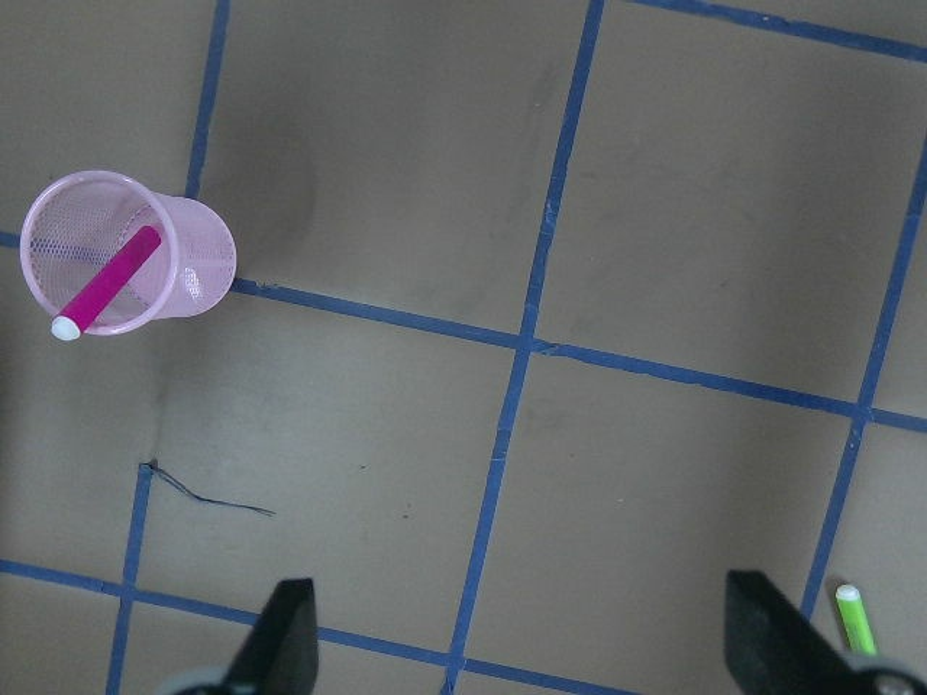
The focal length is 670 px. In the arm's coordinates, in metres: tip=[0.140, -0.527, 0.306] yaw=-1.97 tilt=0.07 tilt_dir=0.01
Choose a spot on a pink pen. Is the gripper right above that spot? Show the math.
Pink pen: at (102, 290)
Going straight down, the gripper lands at: (498, 410)
Gap right in the image ≈ -0.215 m
Gap up in the image ≈ 0.084 m
Image right, in the arm's axes = (cos(yaw), sin(yaw)) = (cos(-1.97), sin(-1.97)) = (-0.389, -0.921)
Image up, in the arm's axes = (-sin(yaw), cos(yaw)) = (0.921, -0.389)
Move = gap right * image right + gap up * image up = -0.215 * (-0.389, -0.921) + 0.084 * (0.921, -0.389) = (0.161, 0.165) m
Goal = tip + move = (0.140, -0.527) + (0.161, 0.165) = (0.301, -0.362) m
Distance to move = sqrt(0.161^2 + 0.165^2) = 0.231 m
Lined up (within 0.02 m)? 0.231 >= 0.02, so no
